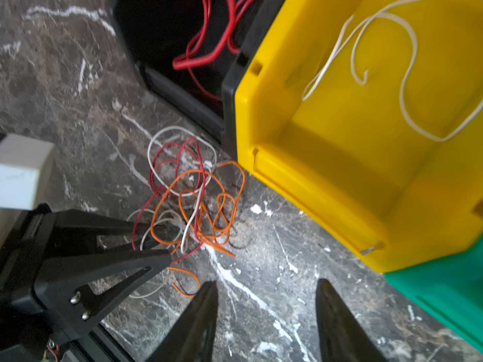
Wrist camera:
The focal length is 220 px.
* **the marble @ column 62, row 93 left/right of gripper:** Left
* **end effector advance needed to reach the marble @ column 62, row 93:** 23 cm
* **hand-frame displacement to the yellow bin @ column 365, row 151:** Right 7 cm, up 2 cm, forward 9 cm
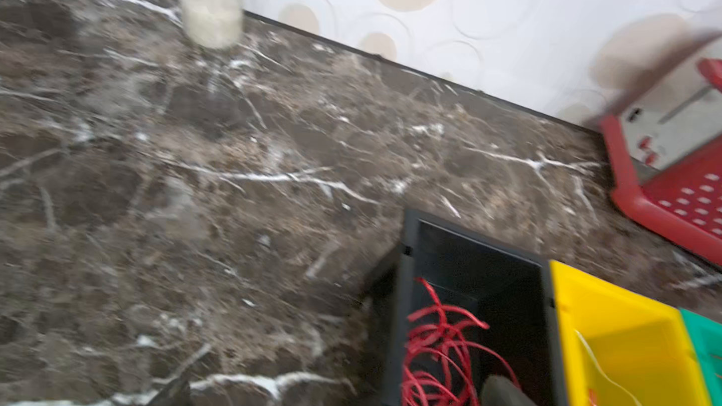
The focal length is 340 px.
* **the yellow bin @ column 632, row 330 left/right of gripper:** Right
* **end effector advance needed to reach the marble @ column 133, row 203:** 17 cm
